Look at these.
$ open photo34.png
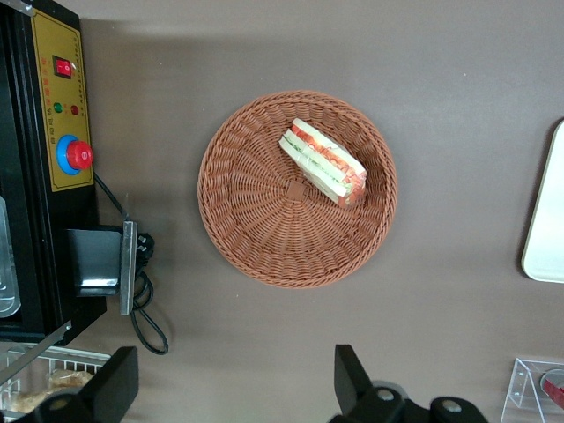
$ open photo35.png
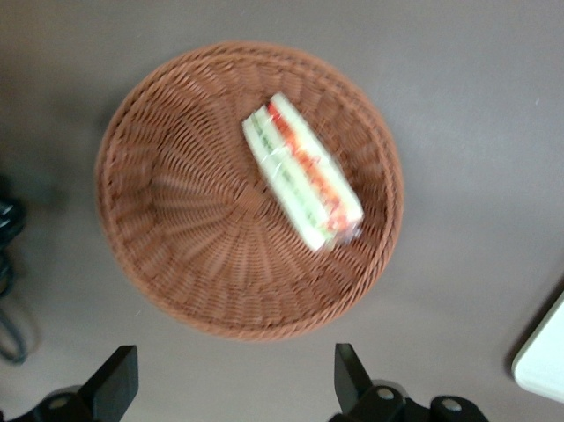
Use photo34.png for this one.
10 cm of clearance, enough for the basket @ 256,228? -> nope
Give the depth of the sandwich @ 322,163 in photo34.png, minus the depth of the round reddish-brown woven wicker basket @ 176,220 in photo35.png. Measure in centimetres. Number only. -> 7.9
